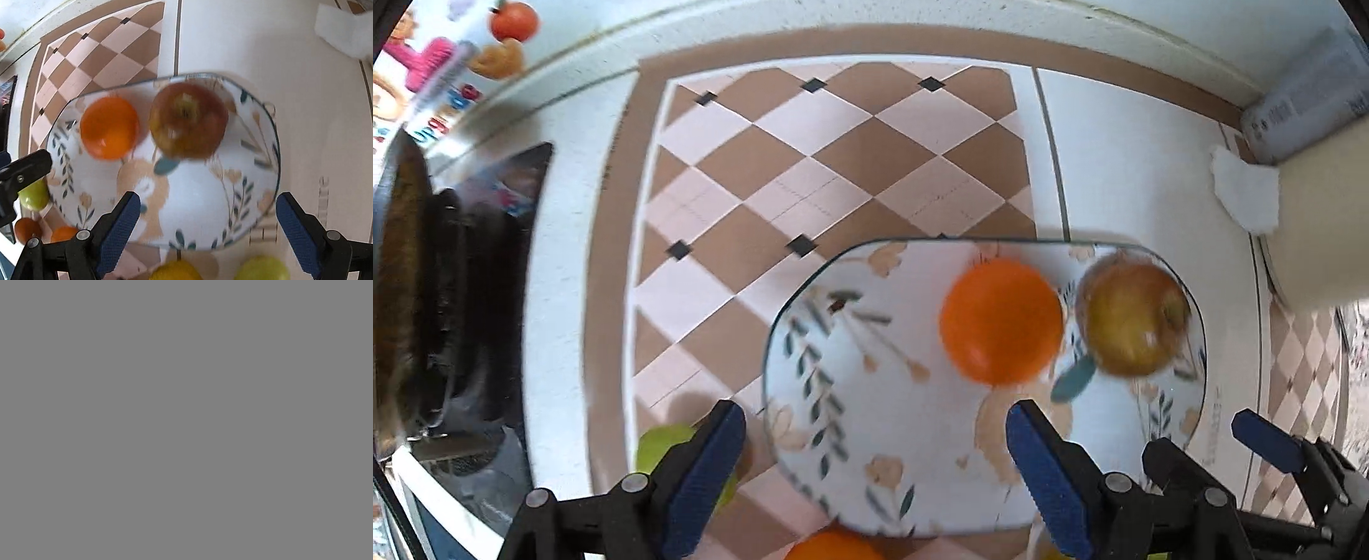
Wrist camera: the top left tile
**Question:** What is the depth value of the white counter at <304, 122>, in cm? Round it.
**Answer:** 18 cm

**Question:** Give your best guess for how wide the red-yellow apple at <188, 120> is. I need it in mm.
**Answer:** 59 mm

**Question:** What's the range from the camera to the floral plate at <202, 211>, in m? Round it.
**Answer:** 0.18 m

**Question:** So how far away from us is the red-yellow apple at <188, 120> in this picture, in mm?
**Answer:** 133 mm

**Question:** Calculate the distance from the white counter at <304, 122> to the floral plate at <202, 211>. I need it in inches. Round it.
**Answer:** 5 in

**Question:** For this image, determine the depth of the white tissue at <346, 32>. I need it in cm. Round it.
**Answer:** 17 cm

